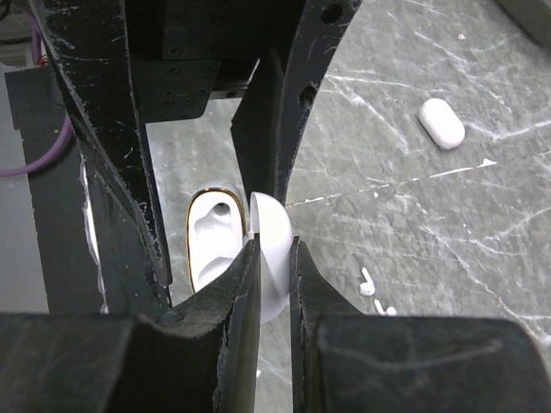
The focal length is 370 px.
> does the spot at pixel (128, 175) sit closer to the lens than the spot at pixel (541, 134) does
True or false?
true
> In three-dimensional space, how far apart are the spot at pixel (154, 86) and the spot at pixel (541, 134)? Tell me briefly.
Roughly 53.1 centimetres in a straight line.
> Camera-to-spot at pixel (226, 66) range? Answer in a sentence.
It's roughly 16.6 centimetres from the lens.
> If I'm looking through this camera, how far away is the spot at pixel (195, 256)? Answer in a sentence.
The camera is 14.7 centimetres from the spot at pixel (195, 256).
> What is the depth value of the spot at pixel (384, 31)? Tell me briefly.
47.9 centimetres, roughly.
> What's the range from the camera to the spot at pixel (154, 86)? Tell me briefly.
Maybe 15.6 centimetres.
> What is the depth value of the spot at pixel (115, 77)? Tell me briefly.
Depth: 11.1 centimetres.
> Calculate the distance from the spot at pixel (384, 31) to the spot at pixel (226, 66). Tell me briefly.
approx 39.1 centimetres
